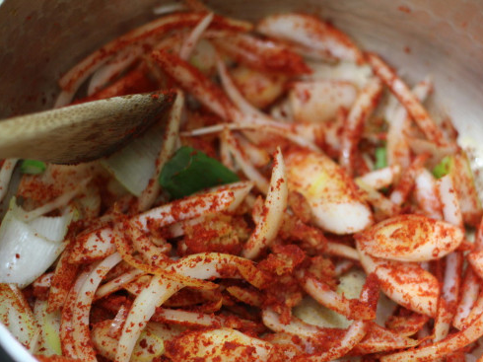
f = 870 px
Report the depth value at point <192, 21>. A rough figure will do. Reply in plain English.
The camera sees point <192, 21> at a depth of 12 in.
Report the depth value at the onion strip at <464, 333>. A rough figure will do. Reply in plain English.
The camera sees the onion strip at <464, 333> at a depth of 10 in.
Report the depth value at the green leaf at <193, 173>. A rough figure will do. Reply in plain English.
The camera sees the green leaf at <193, 173> at a depth of 11 in.
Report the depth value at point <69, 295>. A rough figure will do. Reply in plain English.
The camera sees point <69, 295> at a depth of 10 in.
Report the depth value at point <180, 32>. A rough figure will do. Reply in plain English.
The camera sees point <180, 32> at a depth of 12 in.
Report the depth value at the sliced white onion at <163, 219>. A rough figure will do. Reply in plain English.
The camera sees the sliced white onion at <163, 219> at a depth of 11 in.
